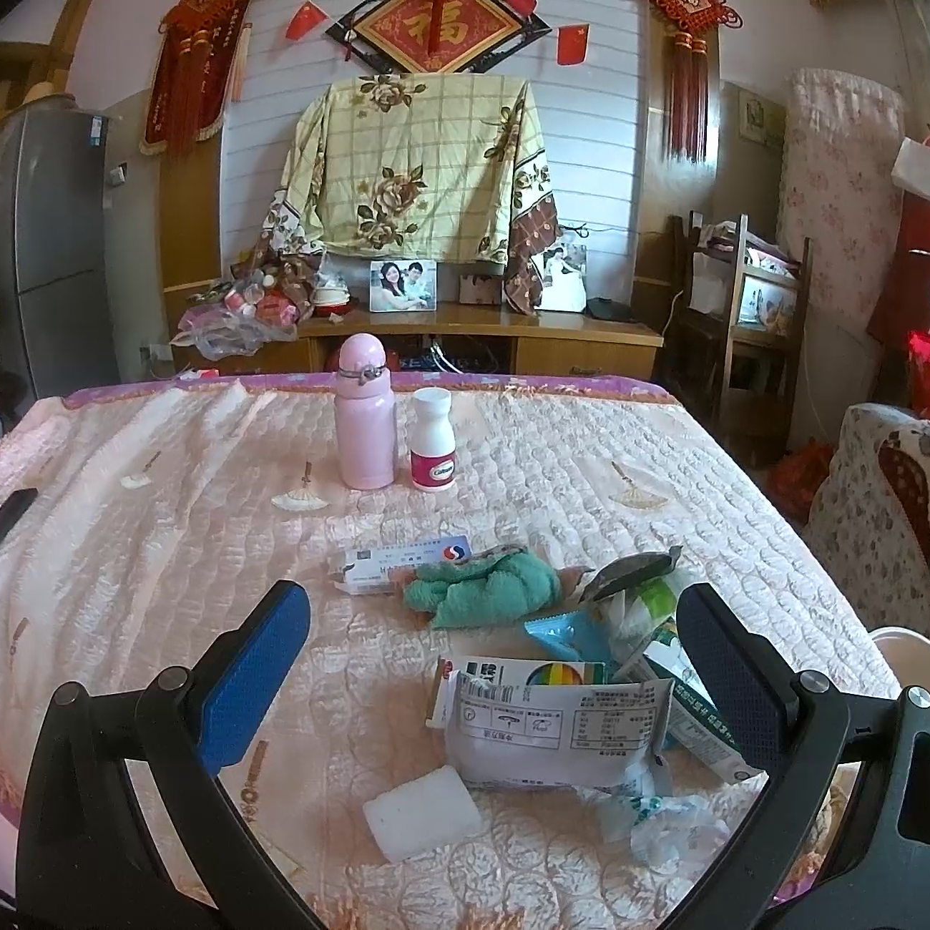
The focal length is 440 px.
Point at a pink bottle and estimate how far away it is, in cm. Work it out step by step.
Position in the image: (365, 405)
Edge pixels: (334, 413), (394, 409)
Apparent span = √((394 − 334)² + (413 − 409)²) = 60 px
Real span ≈ 6.3 cm
Depth = focal length × real span ÷ apparent span = 440 × 6.3 ÷ 60 = 46.2 cm
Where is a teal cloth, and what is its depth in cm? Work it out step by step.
Position in the image: (497, 589)
Edge pixels: (404, 596), (560, 583)
Apparent span = √((560 − 404)² + (596 − 583)²) = 157 px
Real span ≈ 12.0 cm
Depth = focal length × real span ÷ apparent span = 440 × 12.0 ÷ 157 = 33.6 cm
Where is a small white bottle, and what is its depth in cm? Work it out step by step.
Position in the image: (429, 437)
Edge pixels: (432, 387), (432, 491)
Apparent span = 491 − 387 = 104 px
Real span ≈ 11.2 cm
Depth = focal length × real span ÷ apparent span = 440 × 11.2 ÷ 104 = 47.4 cm
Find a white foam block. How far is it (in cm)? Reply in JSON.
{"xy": [429, 812], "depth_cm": 17.6}
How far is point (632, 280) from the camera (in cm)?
168.3
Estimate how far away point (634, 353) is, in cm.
151.1
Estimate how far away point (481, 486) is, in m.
0.50
